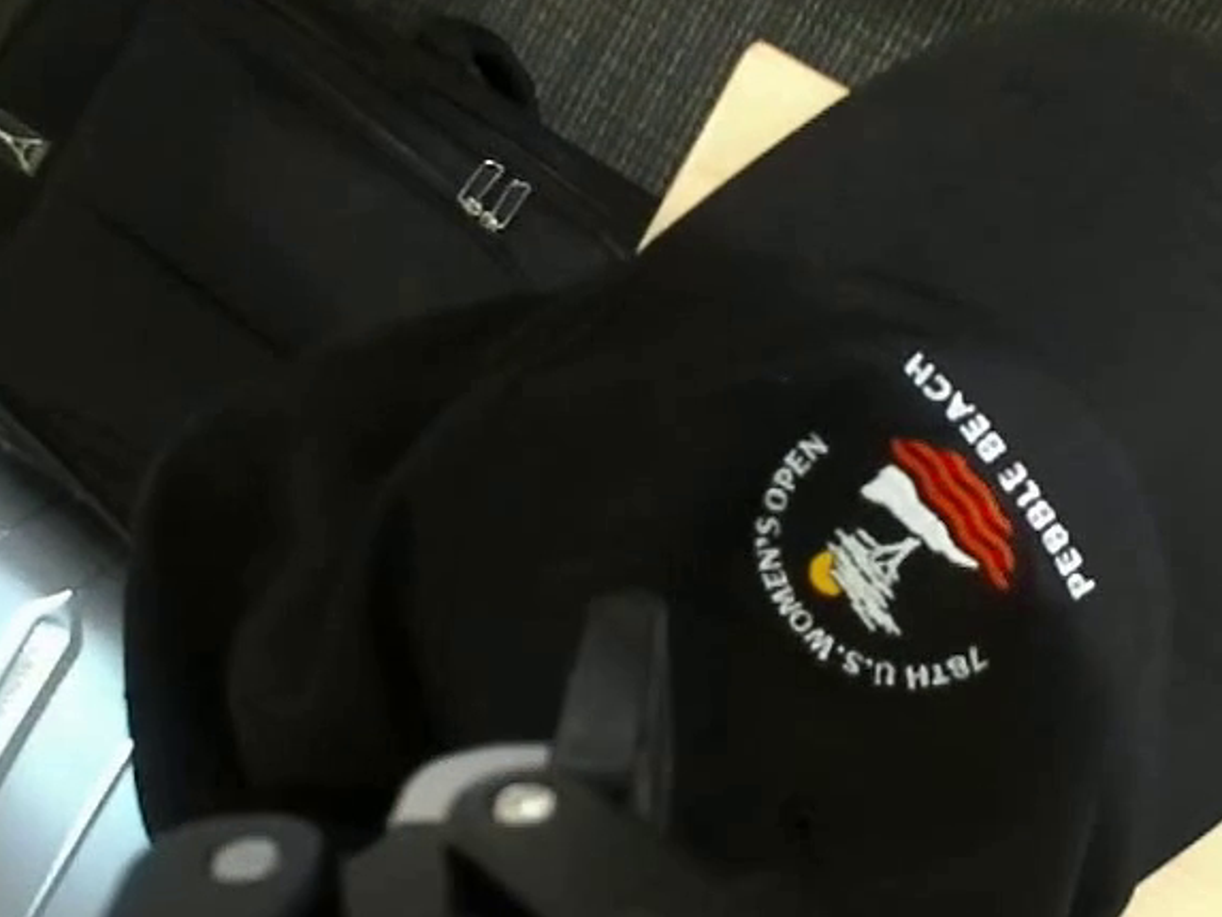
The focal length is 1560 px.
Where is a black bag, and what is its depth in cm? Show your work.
Position in the image: (250, 175)
Edges: (35, 443), (410, 37)
Size in the image = sqrt((410 - 35)^2 + (443 - 37)^2) = 553 px
Real size: about 34.1 cm
Depth = focal length * real size / size in the image = 1560 * 34.1 / 553 = 96.2 cm
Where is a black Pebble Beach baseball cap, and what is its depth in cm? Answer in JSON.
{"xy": [1009, 421], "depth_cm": 26.2}
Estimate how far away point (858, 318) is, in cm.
27.5
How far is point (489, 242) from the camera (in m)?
0.904
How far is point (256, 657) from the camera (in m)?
0.297
